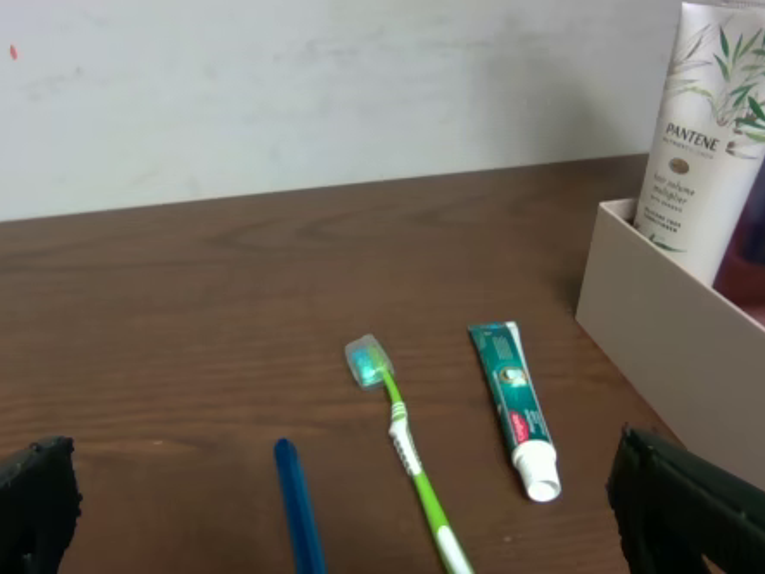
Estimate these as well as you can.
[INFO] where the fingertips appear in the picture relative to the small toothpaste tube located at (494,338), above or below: Below
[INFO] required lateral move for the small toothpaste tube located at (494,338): Right
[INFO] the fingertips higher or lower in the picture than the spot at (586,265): Lower
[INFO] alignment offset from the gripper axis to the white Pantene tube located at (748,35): 194 mm to the right, 54 mm up
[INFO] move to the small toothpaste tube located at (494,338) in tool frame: 106 mm to the right, 133 mm down, 238 mm forward
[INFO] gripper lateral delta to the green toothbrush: 23 mm to the right
